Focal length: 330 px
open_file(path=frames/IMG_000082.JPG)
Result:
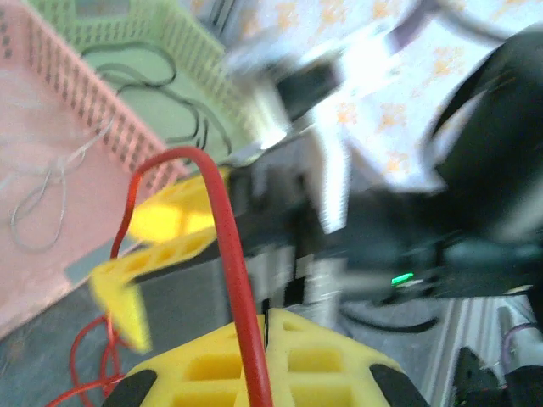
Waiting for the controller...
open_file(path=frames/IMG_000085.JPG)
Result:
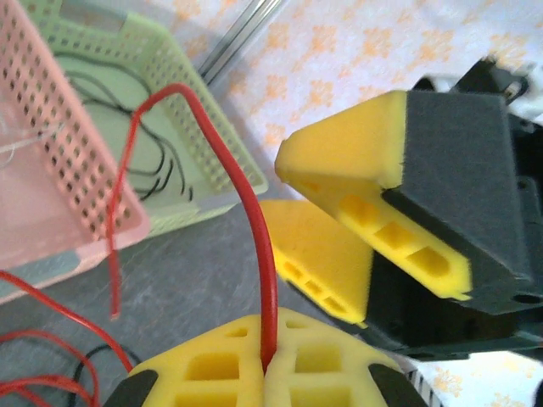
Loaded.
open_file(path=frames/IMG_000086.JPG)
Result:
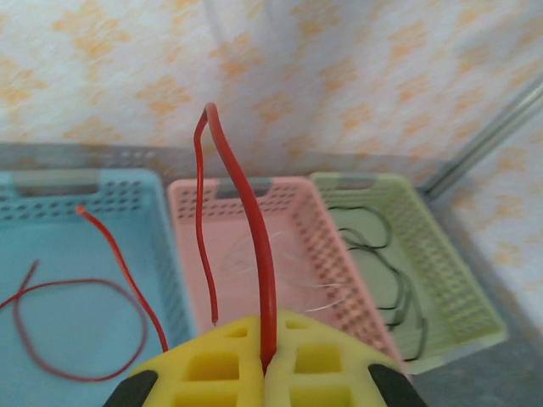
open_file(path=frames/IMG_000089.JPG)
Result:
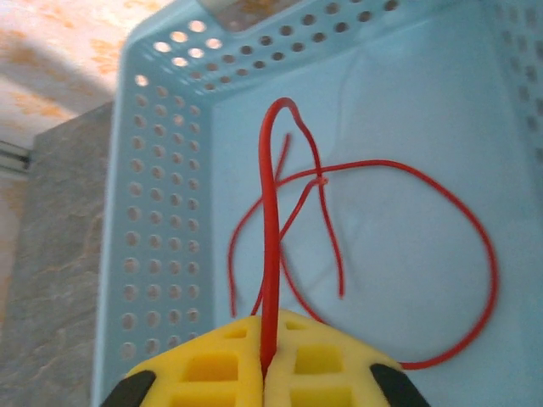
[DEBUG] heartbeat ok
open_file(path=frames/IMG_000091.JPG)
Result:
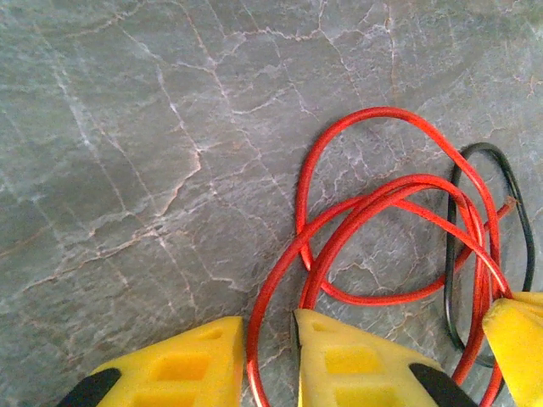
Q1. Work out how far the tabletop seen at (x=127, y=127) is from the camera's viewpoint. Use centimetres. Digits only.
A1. 7.8

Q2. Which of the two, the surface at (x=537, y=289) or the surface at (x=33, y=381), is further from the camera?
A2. surface at (x=537, y=289)

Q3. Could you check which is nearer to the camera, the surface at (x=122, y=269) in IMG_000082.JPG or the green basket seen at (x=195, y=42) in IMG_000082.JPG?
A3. surface at (x=122, y=269) in IMG_000082.JPG

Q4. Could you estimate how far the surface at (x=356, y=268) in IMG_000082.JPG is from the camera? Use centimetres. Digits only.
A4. 14.5

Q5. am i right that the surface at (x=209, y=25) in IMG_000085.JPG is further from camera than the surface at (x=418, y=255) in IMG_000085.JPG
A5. Yes.

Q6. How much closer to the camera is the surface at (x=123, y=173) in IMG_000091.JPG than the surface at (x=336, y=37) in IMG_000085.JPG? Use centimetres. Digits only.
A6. 51.1

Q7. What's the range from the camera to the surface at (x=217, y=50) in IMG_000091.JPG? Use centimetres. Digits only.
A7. 8.8

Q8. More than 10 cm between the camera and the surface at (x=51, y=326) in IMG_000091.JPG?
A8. No.

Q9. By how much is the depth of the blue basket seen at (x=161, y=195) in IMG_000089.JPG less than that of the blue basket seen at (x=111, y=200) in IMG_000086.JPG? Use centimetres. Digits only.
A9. 19.3

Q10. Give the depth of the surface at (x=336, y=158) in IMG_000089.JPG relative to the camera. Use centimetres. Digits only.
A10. 20.7

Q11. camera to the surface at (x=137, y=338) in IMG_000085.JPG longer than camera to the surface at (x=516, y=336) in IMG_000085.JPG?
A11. Yes.

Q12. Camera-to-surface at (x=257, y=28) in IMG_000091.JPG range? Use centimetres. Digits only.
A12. 9.4

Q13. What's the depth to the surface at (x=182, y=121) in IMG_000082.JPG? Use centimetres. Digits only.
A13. 48.4

